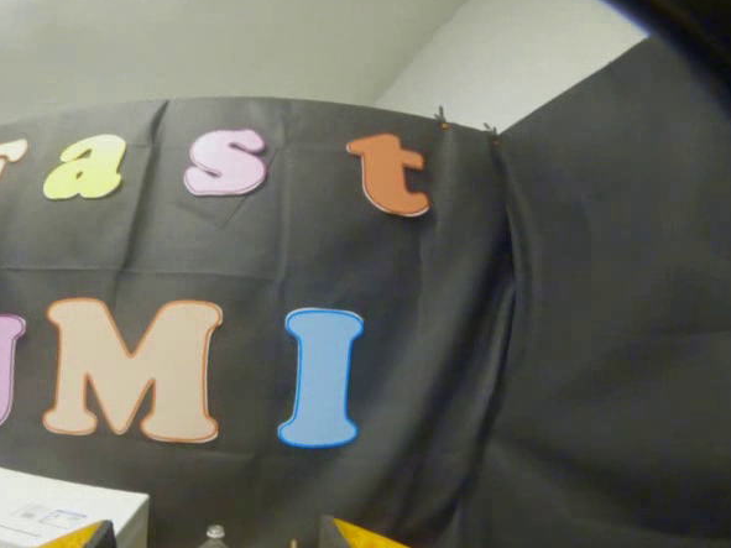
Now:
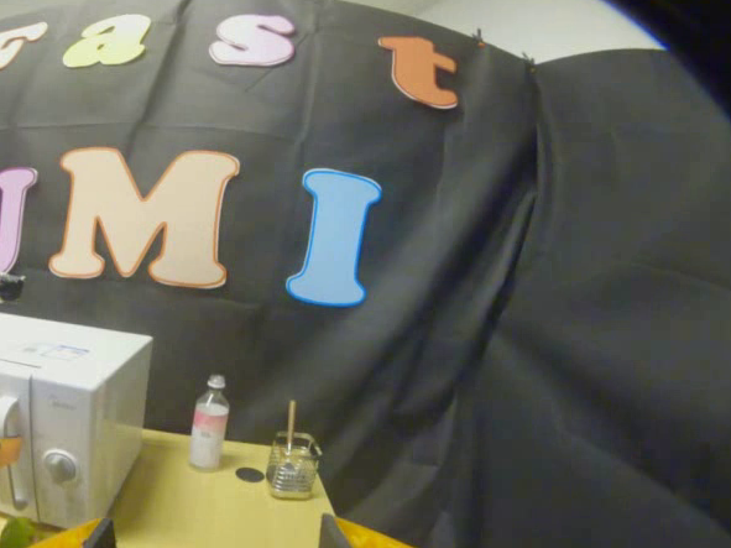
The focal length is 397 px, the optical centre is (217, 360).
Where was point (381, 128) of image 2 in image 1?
[357, 250]
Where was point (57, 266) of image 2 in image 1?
[50, 422]
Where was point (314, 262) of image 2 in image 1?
[304, 407]
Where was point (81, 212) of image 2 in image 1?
[70, 367]
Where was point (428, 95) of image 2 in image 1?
[400, 204]
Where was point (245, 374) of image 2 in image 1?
[246, 515]
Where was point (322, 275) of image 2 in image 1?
[313, 419]
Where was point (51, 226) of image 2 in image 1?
[42, 379]
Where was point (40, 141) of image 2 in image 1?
[26, 286]
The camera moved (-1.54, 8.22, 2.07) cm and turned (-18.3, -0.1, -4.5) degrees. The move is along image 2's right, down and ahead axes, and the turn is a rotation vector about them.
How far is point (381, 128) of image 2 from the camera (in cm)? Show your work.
In image 1: (357, 250)
Lens distortion: too large to triangulate
Depth ≈ 64.4 cm
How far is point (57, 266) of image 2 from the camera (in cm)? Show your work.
In image 1: (50, 422)
Lens distortion: too large to triangulate
Depth ≈ 77.2 cm
